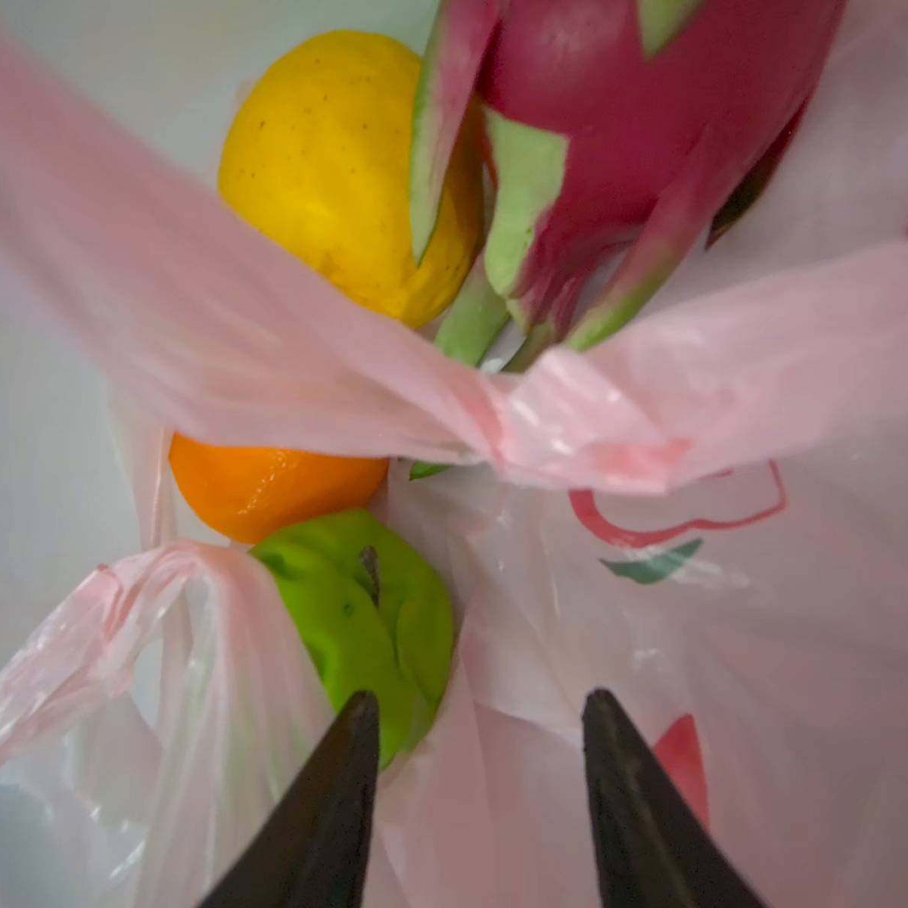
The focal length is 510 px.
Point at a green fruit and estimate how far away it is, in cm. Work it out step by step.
Position in the image: (365, 614)
Opposite edges: (319, 517), (432, 725)
Apparent size = sqrt((432 - 319)^2 + (725 - 517)^2) = 237 px
True size ≈ 6.6 cm
Depth = focal length * true size / apparent size = 510 * 6.6 / 237 = 14.2 cm
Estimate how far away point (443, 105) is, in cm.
10.4
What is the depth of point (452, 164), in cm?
12.3
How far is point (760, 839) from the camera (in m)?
0.118
